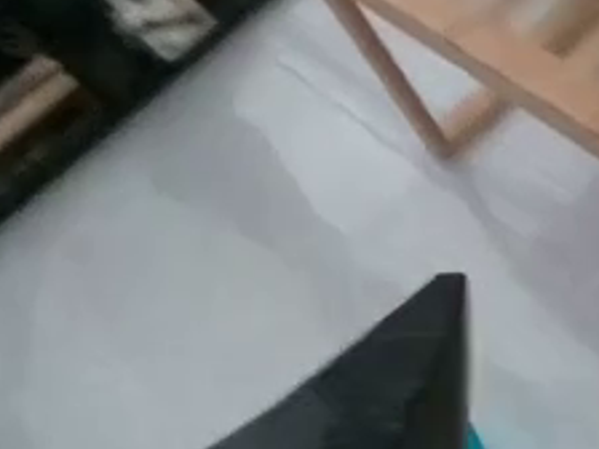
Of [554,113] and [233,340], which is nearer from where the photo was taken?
[554,113]

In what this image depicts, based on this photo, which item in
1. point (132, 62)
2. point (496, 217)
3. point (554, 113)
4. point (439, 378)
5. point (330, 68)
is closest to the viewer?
point (439, 378)

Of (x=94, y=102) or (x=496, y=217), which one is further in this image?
(x=94, y=102)

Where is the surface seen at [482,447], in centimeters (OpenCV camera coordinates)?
(8.8, 10.8, 41.2)

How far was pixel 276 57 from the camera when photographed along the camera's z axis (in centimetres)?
69.9

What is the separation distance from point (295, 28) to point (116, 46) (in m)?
0.142

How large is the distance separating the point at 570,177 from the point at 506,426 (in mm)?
150

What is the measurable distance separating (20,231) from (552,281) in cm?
45.0

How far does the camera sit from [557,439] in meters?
0.395

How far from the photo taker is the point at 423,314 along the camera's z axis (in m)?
0.093

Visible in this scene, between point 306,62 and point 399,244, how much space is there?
0.215m

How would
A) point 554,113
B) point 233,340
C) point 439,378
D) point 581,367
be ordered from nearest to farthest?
point 439,378 → point 554,113 → point 581,367 → point 233,340

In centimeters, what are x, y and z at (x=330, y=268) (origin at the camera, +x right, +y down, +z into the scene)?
(2.1, 2.7, 53.6)

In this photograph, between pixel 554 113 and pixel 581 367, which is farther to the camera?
pixel 581 367

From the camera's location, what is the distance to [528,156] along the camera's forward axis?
0.502m

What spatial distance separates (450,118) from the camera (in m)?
0.540

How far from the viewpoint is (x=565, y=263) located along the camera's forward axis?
0.445m

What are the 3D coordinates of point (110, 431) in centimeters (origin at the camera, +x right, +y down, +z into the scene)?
(-10.6, 12.2, 55.6)

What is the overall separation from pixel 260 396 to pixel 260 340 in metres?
0.038

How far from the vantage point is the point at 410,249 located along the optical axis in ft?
1.674

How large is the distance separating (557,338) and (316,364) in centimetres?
14.1

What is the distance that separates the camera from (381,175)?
1.835 ft

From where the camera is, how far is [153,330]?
0.587 meters
